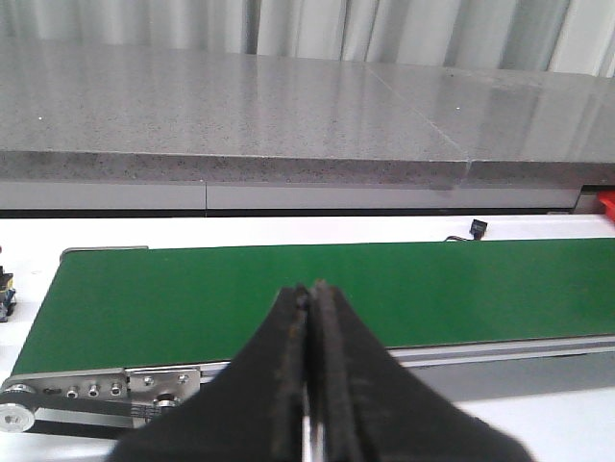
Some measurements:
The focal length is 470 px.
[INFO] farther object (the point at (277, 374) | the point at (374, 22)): the point at (374, 22)
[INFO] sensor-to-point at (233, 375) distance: 0.08 m
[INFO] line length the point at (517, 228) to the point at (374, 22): 0.72 m
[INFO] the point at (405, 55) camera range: 1.28 m
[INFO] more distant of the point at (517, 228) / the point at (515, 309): the point at (517, 228)
